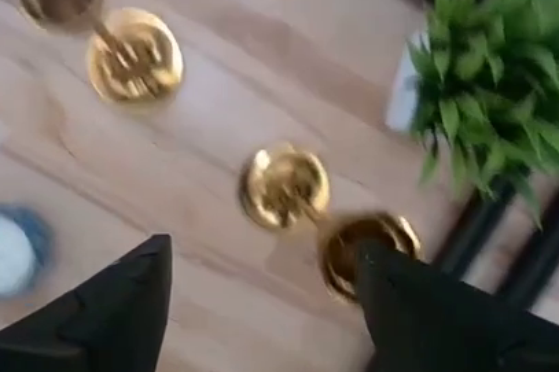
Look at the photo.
How far to the side of the end effector does the potted plant at (532,61) lie (cm)? Answer in JSON. Positive means right.
=> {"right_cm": 11.7}
How much up or down, in end-effector terms, separates the jaws' aim from the potted plant at (532,61) (cm)? Answer in JSON. Count up as positive.
=> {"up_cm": 3.8}
Quick one: depth of the potted plant at (532,61) (cm)? Answer in JSON.
=> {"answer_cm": 18.2}
